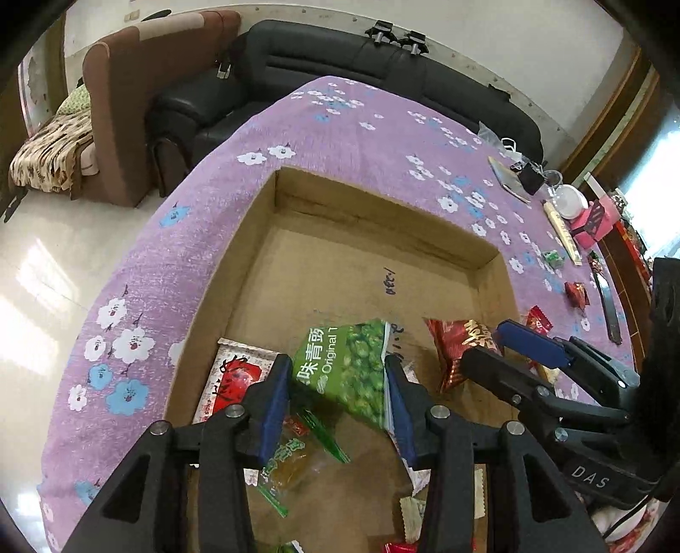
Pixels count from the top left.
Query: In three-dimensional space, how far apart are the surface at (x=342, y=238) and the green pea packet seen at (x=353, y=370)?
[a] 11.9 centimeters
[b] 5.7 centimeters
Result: [a]
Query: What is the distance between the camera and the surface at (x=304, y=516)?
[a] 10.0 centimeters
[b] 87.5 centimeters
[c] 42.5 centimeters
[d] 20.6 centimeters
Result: [a]
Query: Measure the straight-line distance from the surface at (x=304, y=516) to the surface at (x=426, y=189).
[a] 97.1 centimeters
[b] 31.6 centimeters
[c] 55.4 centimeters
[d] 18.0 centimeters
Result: [b]
